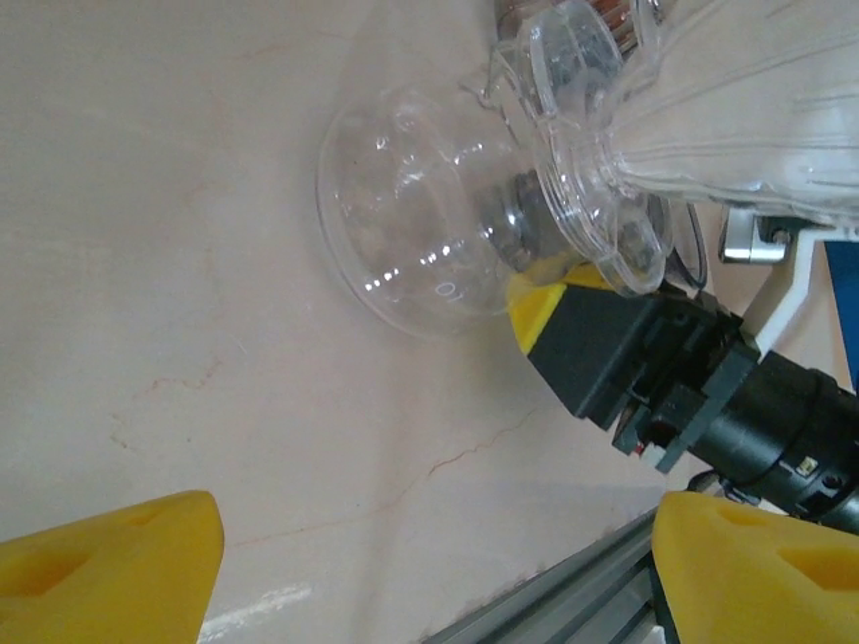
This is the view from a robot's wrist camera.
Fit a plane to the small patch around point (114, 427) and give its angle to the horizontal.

0°

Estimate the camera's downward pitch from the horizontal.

40°

